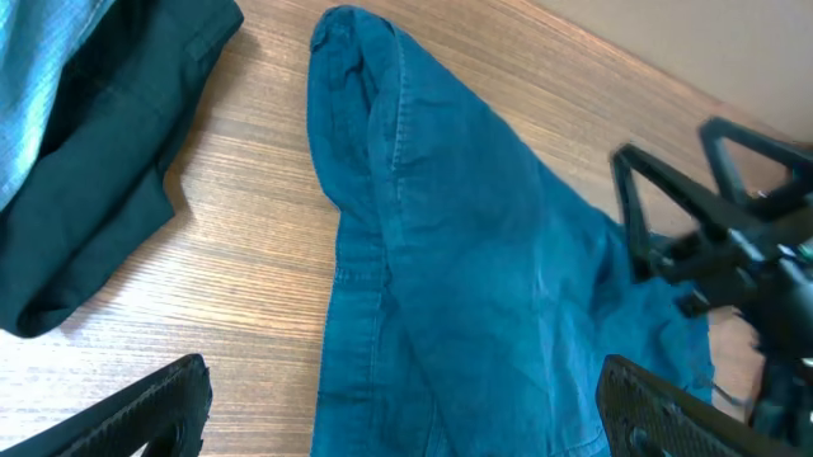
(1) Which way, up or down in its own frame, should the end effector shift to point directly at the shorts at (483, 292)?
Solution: down
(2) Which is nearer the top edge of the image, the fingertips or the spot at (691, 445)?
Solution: the fingertips
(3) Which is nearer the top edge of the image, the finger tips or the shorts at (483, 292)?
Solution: the shorts at (483, 292)
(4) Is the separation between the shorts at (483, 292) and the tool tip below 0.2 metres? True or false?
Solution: false
